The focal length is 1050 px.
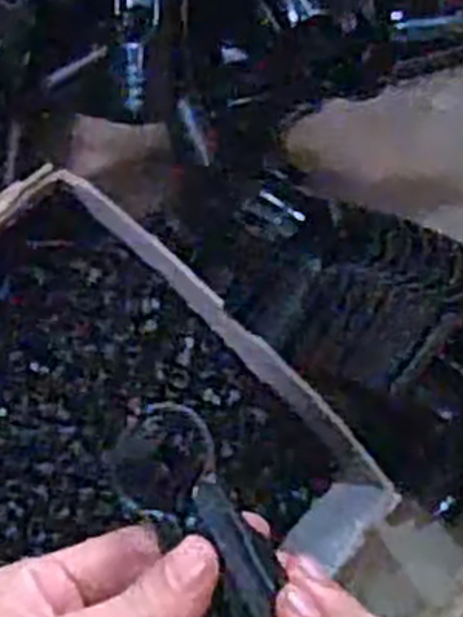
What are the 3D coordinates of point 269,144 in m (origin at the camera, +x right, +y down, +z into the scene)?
(0.018, -0.079, 0.505)

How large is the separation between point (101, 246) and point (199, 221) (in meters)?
0.058

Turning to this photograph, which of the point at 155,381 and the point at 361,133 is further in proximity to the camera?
the point at 361,133

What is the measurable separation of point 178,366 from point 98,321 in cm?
4.4

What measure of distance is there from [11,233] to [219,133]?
113 millimetres

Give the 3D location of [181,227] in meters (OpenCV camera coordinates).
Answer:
(-0.024, -0.039, 0.507)

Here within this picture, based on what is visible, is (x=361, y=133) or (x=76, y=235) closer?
(x=76, y=235)

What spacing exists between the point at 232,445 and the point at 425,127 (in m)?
0.199

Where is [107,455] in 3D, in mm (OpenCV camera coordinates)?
(-58, 69, 489)

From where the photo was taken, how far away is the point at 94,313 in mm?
478

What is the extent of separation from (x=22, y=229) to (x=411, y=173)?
0.710 feet

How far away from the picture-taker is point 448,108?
1.830ft

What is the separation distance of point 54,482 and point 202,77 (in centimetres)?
20.0

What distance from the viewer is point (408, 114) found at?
1.834ft

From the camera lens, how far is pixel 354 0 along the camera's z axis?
0.483m

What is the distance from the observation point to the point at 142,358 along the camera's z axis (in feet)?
1.599

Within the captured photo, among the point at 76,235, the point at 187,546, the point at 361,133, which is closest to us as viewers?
the point at 187,546

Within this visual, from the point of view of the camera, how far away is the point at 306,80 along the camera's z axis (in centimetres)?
49.4

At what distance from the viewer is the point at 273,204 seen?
512 mm

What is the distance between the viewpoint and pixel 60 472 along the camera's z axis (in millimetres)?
483

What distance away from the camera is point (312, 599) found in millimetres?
323

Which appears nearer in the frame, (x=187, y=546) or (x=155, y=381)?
(x=187, y=546)

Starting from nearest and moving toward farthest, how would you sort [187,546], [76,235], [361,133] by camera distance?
[187,546]
[76,235]
[361,133]
